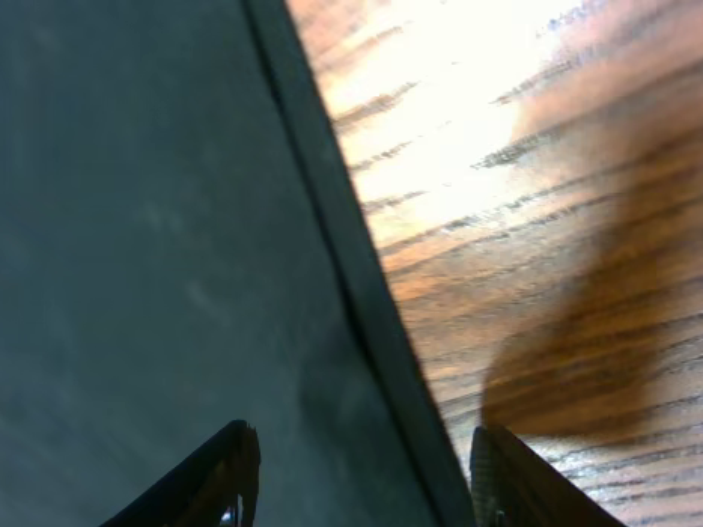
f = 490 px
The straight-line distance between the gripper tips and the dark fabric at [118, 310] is 0.072 m.
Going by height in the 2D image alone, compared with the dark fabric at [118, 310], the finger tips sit lower.
